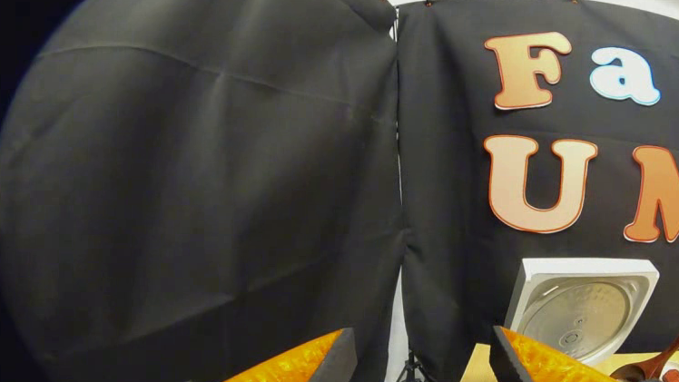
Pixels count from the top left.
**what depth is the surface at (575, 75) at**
0.553 meters

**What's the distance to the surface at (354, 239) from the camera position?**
0.731 meters

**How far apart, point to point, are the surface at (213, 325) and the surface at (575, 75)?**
1.044 meters

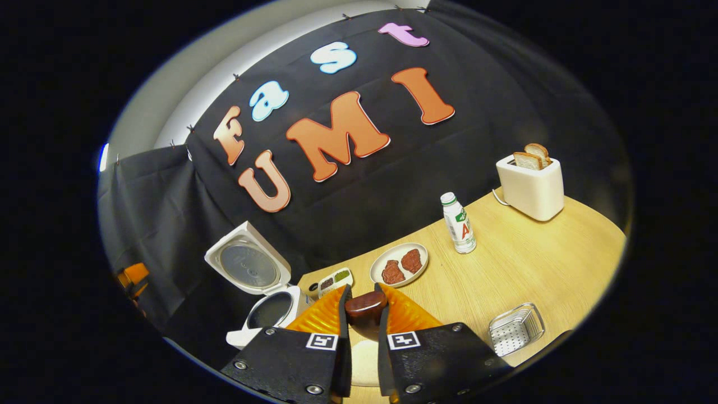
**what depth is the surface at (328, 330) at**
0.075 meters

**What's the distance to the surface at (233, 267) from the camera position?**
0.439 meters

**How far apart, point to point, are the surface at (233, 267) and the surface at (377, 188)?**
0.638 meters

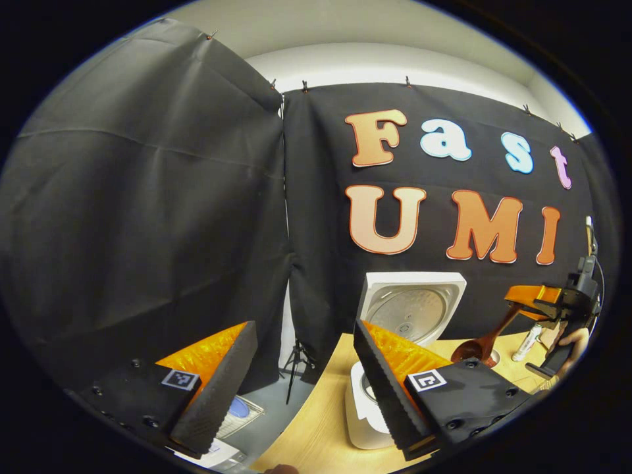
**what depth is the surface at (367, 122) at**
0.765 meters

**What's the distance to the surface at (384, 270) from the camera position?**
0.836 meters

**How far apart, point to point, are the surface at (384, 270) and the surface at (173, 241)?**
0.764 meters

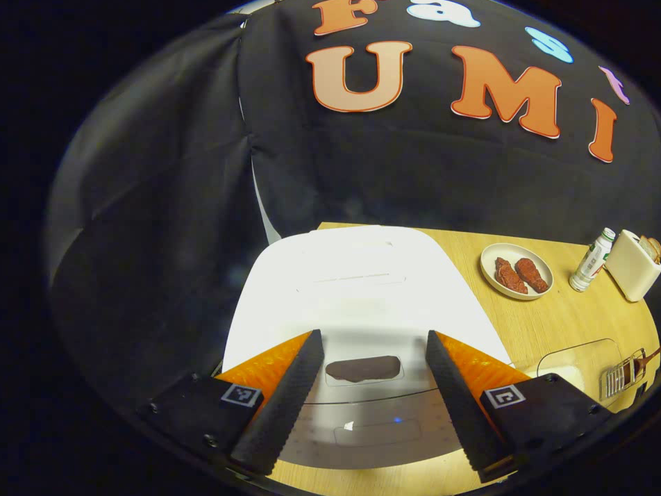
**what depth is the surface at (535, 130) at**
0.309 meters

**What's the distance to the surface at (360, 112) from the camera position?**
0.522 meters

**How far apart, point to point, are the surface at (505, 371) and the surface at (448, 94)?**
0.637 meters

